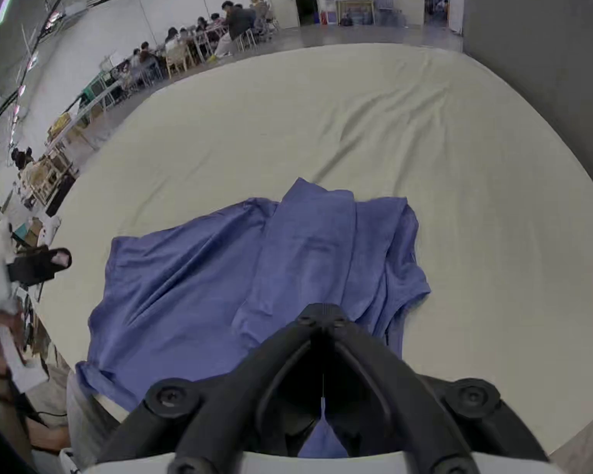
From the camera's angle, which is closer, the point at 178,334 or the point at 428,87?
the point at 178,334

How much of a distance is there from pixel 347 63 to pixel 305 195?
656 mm

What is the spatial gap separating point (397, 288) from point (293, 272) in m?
0.119

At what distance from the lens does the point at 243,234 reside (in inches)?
12.03

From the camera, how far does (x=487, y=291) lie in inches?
7.53

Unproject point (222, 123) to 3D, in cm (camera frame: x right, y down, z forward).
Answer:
(-20.5, -29.7, 51.6)

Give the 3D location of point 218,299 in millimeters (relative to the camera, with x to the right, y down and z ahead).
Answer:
(-101, 81, 268)

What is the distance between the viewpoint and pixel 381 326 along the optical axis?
21.0 cm

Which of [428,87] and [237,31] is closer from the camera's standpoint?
[428,87]

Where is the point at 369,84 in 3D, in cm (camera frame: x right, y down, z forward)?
(19.1, -41.8, 48.2)

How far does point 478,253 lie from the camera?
0.216 meters

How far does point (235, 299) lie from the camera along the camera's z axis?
263 millimetres

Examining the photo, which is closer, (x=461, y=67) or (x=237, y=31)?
(x=461, y=67)

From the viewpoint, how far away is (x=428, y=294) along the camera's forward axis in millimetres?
214

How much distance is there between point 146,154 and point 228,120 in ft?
0.970

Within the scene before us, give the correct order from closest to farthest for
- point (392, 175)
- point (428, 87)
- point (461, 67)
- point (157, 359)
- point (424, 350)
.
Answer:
point (424, 350)
point (157, 359)
point (392, 175)
point (428, 87)
point (461, 67)

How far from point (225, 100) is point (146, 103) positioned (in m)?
0.927

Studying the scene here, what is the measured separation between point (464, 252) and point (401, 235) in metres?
0.090

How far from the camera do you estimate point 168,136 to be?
1.889 feet

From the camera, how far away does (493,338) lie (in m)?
0.164

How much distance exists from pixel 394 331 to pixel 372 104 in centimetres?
46.6

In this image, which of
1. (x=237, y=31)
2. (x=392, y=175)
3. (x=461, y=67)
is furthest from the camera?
(x=237, y=31)

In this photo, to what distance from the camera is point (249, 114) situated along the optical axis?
506 millimetres
